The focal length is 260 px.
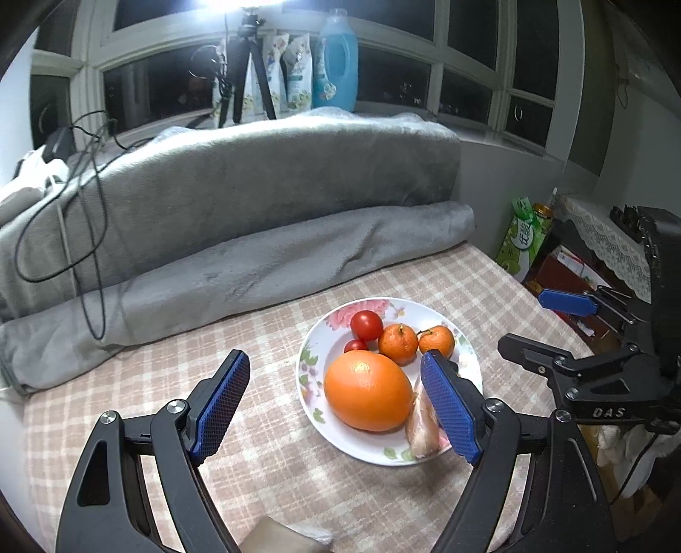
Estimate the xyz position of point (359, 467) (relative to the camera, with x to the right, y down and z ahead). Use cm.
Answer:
(2.0, 15.6, 18.1)

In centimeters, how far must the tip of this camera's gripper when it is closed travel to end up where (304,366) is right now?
10.7

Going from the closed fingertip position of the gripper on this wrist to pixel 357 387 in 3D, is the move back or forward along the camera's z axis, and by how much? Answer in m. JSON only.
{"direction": "forward", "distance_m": 0.047}

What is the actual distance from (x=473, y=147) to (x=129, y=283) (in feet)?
1.946

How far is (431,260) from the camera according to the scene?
1.331 ft

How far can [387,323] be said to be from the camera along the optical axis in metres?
0.280

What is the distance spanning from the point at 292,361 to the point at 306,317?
2.50 inches

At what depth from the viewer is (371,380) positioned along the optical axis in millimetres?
179

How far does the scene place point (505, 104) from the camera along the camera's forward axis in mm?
1253

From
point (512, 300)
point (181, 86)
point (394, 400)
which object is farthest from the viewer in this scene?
point (181, 86)

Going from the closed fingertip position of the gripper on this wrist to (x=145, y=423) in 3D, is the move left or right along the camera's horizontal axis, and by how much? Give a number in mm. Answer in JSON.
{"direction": "left", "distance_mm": 63}

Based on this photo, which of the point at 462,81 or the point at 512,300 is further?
the point at 462,81

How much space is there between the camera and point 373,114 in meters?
1.031

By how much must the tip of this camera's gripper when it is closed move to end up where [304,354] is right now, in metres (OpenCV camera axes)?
(-0.028, 0.031, 0.102)

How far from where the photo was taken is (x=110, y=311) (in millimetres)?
216

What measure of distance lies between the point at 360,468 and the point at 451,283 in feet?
0.938

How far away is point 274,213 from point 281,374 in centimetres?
18.9

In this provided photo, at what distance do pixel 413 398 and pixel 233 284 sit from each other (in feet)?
0.722

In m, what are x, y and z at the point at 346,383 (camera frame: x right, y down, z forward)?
(0.008, 0.074, 0.182)

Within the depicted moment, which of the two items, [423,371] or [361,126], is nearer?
[423,371]

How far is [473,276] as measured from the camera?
0.381 metres

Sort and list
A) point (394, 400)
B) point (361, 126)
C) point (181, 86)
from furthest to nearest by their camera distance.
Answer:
point (181, 86) → point (361, 126) → point (394, 400)

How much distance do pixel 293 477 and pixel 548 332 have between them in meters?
0.380

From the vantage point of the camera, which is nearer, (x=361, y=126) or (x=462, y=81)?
(x=361, y=126)

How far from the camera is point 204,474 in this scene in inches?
6.31

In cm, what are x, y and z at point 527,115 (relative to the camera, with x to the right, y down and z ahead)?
(134.5, -116.8, 117.9)

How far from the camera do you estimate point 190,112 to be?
711mm
